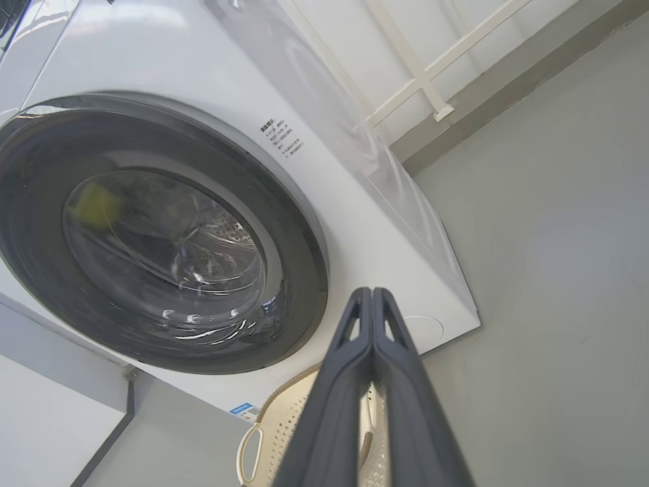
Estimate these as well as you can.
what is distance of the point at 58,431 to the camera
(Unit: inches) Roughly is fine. 57 in.
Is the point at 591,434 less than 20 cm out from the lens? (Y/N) N.
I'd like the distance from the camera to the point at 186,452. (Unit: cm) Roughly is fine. 98 cm.
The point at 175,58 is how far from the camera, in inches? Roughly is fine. 14 in.
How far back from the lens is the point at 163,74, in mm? 356 mm.
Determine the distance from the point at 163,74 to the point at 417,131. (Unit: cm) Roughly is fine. 94 cm.
